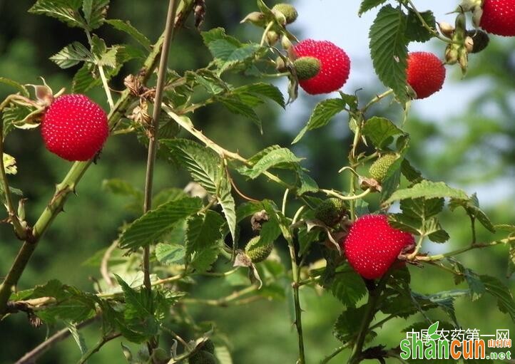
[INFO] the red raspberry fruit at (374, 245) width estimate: 2 cm
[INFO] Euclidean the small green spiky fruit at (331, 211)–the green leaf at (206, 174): 5 cm
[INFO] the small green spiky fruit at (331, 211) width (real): 1 cm
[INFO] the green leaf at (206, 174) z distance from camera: 45 cm
